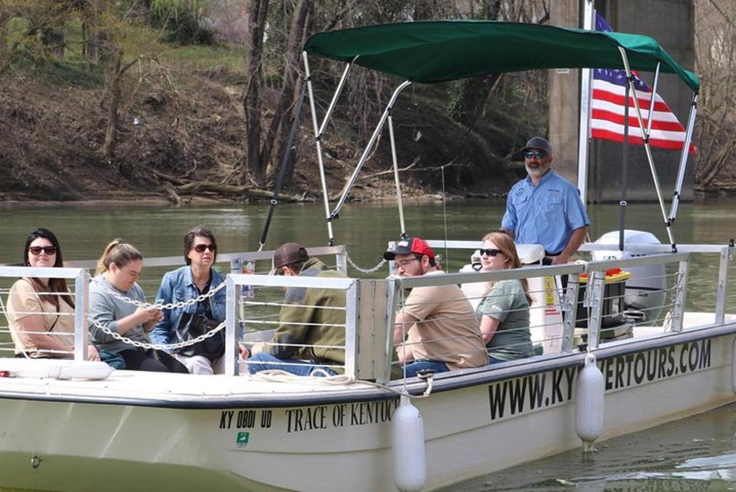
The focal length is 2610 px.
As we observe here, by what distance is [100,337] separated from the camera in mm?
13812

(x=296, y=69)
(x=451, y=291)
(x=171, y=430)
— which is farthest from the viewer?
(x=296, y=69)

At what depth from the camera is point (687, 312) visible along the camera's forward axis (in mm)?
20422

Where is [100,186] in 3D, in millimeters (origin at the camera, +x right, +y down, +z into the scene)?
(-7421, -1649, 72437)

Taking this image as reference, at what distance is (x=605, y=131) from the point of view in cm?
2106

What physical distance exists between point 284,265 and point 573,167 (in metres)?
58.4

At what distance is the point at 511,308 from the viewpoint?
15055mm

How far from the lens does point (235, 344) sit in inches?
503

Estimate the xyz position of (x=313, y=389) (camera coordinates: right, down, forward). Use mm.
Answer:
(-260, 676, 12359)

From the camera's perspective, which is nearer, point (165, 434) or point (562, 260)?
point (165, 434)

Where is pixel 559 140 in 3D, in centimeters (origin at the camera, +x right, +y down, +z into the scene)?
(543, -297, 7400)

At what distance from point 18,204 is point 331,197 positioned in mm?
12510

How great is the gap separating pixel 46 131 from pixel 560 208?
187 feet

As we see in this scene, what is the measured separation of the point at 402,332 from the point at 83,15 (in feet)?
212

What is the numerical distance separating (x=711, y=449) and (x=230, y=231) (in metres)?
35.7

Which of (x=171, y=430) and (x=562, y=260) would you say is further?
(x=562, y=260)

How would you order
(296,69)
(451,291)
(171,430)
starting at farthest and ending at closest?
(296,69)
(451,291)
(171,430)

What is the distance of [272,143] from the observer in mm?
78625

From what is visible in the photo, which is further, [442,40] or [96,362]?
[442,40]

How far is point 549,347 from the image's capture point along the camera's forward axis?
53.7 ft

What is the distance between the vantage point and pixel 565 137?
242 ft

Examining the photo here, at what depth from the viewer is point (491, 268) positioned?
15.1 metres

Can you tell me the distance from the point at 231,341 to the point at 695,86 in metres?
7.15
